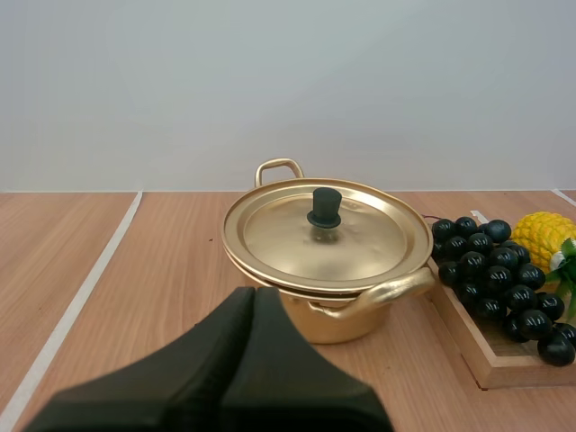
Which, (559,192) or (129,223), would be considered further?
(559,192)

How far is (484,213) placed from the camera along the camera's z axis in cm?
46.7

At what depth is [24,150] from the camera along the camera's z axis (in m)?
0.438

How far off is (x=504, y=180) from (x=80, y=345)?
56.3cm

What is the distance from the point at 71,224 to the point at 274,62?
0.998ft

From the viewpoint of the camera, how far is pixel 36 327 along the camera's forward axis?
28.0 cm

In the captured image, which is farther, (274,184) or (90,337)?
(274,184)

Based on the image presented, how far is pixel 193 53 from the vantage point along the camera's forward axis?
1.292ft

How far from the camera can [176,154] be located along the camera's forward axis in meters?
0.458

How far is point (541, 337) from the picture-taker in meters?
0.235

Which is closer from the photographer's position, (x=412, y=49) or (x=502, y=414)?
(x=502, y=414)

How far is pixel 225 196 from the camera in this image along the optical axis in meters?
0.480

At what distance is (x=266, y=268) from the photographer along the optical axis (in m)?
0.241

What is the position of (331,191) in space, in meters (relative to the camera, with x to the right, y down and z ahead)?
(0.030, -0.019, 0.281)

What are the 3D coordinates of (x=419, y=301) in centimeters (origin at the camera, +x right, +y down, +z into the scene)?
(11.5, 8.0, 32.0)

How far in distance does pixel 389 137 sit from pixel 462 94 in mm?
104

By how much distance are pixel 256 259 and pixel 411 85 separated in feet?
1.039

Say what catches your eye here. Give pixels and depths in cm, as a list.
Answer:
- gold pot (334, 297): 22.0 cm
- black knob (326, 207): 27.4 cm
- small yellow pineapple (544, 239): 31.5 cm
